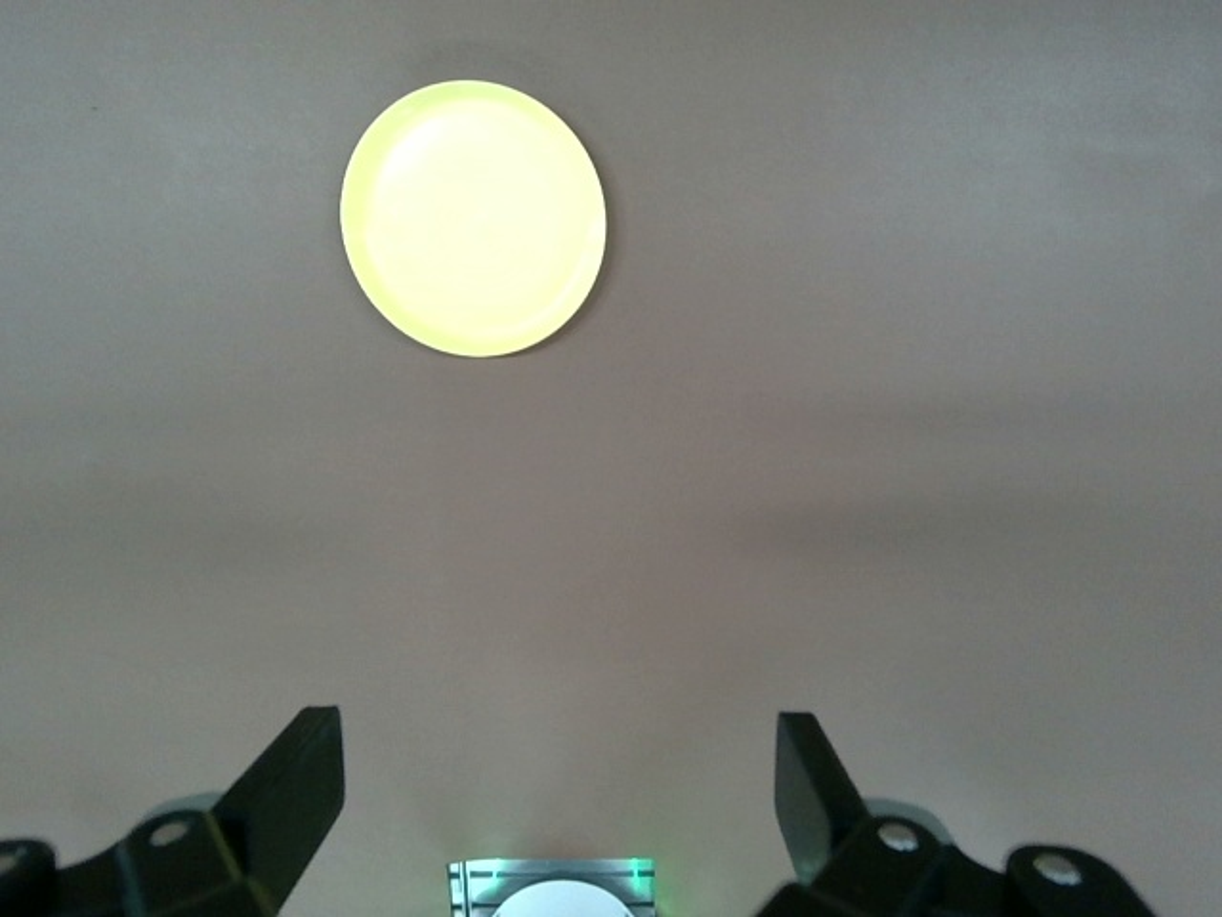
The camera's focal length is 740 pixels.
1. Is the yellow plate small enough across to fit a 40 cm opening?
Yes.
